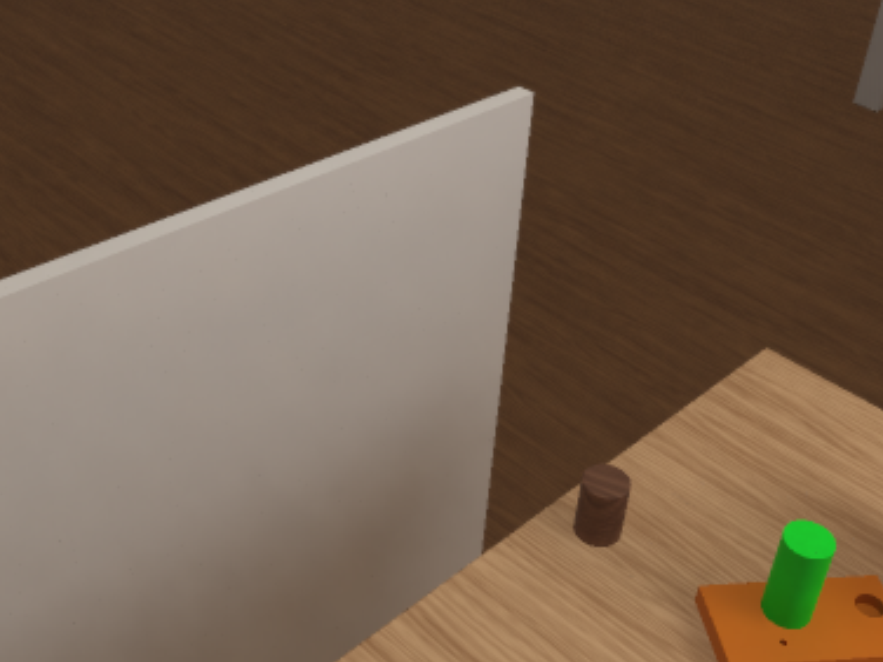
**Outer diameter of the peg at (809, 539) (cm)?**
approx. 3.4 cm

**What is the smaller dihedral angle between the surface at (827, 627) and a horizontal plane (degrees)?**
approx. 0°

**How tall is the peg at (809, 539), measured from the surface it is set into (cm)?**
approx. 6.7 cm

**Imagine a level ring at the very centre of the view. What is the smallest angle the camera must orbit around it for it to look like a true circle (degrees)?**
approx. 54°

